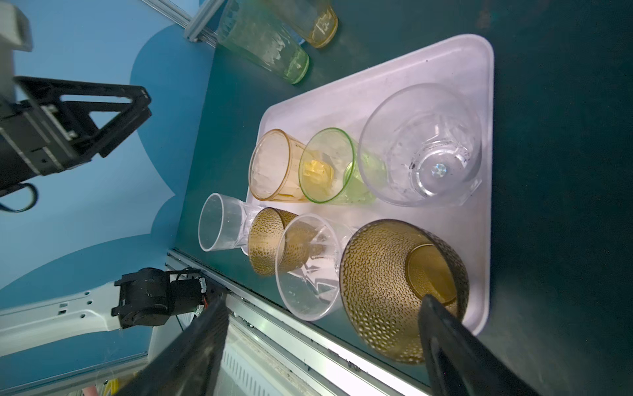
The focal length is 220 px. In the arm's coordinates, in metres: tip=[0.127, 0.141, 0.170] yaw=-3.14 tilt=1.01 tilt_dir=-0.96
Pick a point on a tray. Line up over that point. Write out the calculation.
Tray: pixel (456, 62)
Going straight down, the gripper lands at: (430, 279)
Error right in the picture ≈ 0.053 m
Error up in the picture ≈ 0.200 m
Picture right, in the arm's axes = (cos(yaw), sin(yaw)) = (cos(-3.14), sin(-3.14)) = (-1.000, -0.002)
Picture up, in the arm's axes = (-sin(yaw), cos(yaw)) = (0.002, -1.000)
Move = error right × picture right + error up × picture up = 0.053 × (-1.000, -0.002) + 0.200 × (0.002, -1.000) = (-0.053, -0.200) m
Target = tip + move = (0.127, 0.141) + (-0.053, -0.200) = (0.074, -0.059) m
Distance to move = √((-0.053)² + (-0.200)²) = 0.207 m
Lined up already (within 0.02 m)? 0.207 ≥ 0.02, so no
